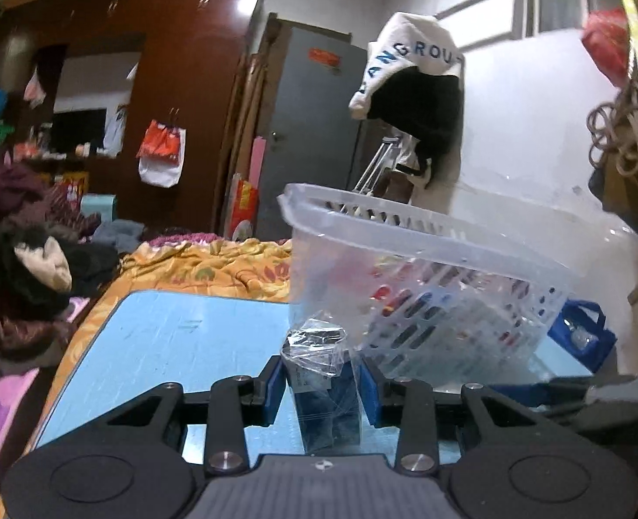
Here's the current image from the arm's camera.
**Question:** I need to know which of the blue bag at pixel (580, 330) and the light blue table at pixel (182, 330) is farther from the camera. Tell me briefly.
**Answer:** Farther: the blue bag

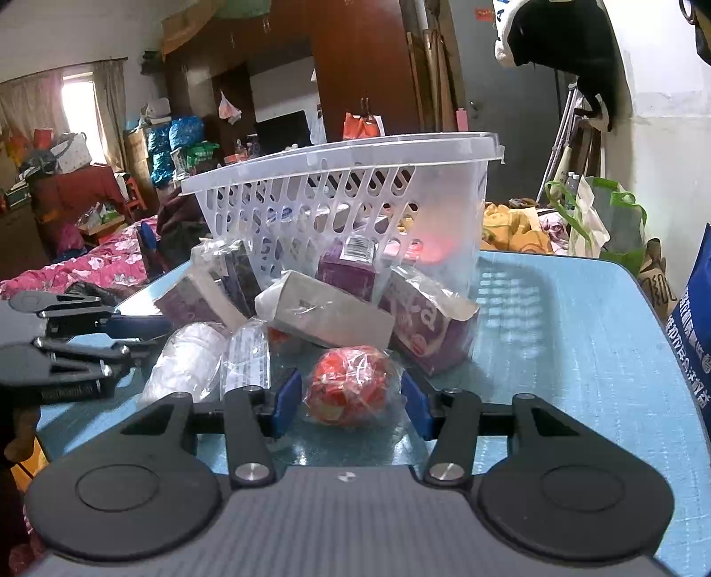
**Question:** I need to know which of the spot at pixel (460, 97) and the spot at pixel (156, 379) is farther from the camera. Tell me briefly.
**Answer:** Farther: the spot at pixel (460, 97)

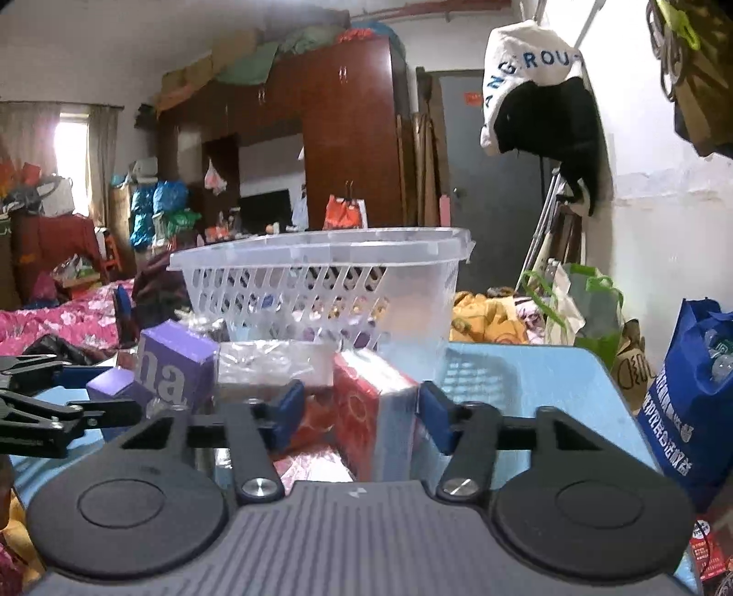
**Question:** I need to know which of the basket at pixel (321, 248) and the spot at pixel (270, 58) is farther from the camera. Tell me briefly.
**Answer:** Farther: the spot at pixel (270, 58)

